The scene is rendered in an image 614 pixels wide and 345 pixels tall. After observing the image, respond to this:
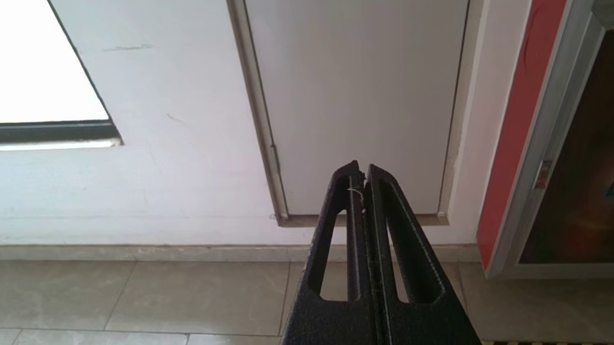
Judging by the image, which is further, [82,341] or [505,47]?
[82,341]

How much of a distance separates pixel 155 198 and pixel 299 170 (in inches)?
19.41

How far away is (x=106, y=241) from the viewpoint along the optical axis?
1566 mm

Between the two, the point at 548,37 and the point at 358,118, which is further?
the point at 358,118

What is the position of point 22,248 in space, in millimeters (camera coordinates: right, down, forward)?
(-1099, 297, 1624)

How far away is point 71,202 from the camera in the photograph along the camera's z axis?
56.78 inches

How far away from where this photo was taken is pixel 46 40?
1.140m

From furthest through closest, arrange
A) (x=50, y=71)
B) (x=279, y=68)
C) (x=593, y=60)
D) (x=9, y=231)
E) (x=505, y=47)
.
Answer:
1. (x=9, y=231)
2. (x=50, y=71)
3. (x=279, y=68)
4. (x=505, y=47)
5. (x=593, y=60)

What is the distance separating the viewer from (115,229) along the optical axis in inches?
59.71

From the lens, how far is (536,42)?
2.799 ft

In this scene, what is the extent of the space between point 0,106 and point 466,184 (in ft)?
4.677

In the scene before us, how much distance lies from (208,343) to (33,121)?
2.896ft

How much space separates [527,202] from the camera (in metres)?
0.996

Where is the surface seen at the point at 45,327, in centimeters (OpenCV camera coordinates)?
(-89.3, 53.2, 141.8)

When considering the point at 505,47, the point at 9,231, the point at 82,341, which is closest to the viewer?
the point at 505,47

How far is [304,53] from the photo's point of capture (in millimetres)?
1045

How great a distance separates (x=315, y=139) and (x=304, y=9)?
367 millimetres

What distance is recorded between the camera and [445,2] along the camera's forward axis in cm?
93.5

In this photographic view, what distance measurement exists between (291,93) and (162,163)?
0.466m

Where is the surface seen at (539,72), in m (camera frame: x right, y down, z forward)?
(0.477, -0.206, 0.837)

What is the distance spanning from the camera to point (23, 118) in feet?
4.333

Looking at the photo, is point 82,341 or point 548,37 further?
point 82,341

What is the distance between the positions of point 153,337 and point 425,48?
1203 mm
